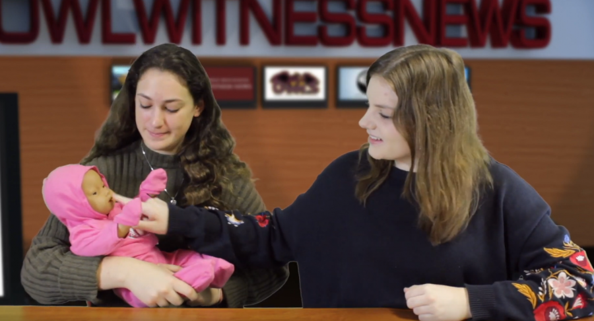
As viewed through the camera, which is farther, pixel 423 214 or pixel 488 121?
pixel 488 121

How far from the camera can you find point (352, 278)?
1.56m

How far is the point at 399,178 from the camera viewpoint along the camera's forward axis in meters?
1.57

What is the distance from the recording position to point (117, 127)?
1749 millimetres

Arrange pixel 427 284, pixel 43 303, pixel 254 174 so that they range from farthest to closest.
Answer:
pixel 254 174 > pixel 43 303 > pixel 427 284

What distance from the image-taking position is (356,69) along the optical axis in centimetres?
521

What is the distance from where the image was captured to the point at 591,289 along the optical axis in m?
1.40

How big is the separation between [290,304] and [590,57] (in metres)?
3.40

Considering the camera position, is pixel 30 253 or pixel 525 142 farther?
pixel 525 142

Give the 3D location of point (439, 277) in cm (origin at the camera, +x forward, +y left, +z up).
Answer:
(149, -33, -27)

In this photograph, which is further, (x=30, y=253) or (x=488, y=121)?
(x=488, y=121)

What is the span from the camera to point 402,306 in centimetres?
150

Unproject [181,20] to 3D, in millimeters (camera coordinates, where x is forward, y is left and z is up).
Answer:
(4918, 877, 1057)

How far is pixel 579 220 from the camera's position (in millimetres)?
5719

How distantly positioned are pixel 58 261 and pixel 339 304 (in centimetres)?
70

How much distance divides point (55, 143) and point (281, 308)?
4064mm

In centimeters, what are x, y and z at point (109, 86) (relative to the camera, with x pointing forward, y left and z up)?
(503, 145, 57)

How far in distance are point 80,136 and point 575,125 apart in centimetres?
415

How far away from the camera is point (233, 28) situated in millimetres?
5078

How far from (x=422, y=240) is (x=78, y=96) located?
4.09m

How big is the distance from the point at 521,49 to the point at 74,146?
3.74 metres

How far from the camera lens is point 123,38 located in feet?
16.0

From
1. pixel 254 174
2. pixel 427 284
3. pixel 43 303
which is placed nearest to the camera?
pixel 427 284
